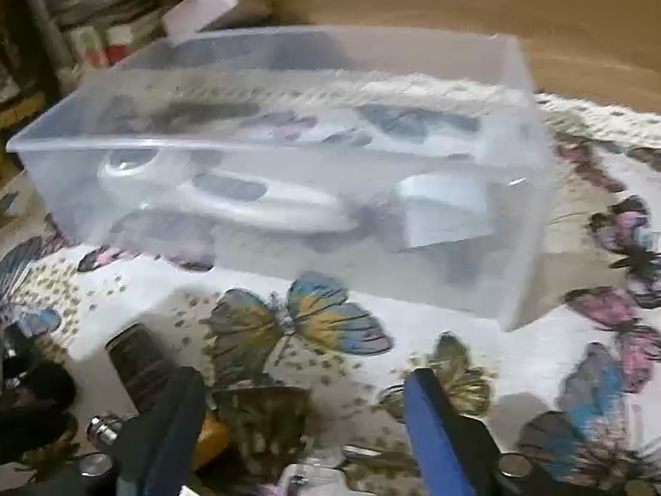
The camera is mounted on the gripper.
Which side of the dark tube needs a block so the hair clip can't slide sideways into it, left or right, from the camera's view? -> right
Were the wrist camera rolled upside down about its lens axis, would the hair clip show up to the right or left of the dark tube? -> left
